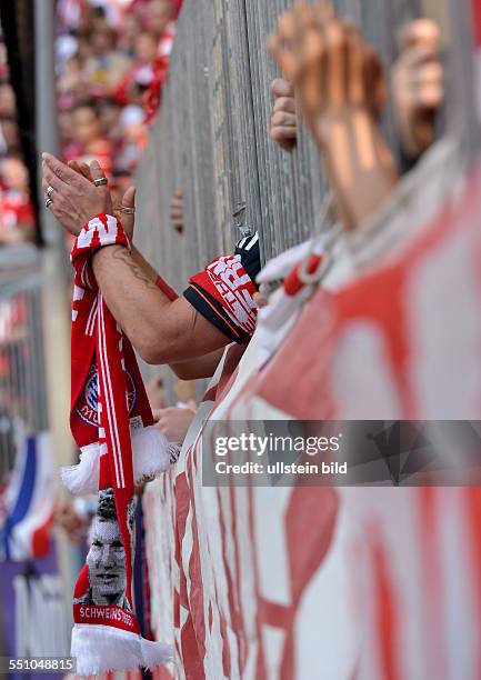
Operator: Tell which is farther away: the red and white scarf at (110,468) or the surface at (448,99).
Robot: The red and white scarf at (110,468), I'd say.
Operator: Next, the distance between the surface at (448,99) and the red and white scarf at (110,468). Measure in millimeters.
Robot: Somewhere around 1283 mm.
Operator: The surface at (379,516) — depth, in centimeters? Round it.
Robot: Looks like 242 cm.
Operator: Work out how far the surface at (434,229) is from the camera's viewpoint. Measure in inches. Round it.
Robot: Maybe 90 in.
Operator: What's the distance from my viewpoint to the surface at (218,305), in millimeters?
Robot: The camera is 3265 mm from the surface at (218,305).
